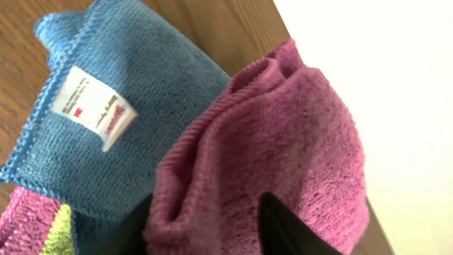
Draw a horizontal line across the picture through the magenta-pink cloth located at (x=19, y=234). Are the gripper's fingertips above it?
yes
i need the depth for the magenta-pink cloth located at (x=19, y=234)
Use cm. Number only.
11.9
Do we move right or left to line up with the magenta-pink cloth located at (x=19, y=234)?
left
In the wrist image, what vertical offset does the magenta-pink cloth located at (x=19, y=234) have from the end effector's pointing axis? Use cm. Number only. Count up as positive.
-3.1
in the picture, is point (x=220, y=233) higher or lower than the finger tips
lower
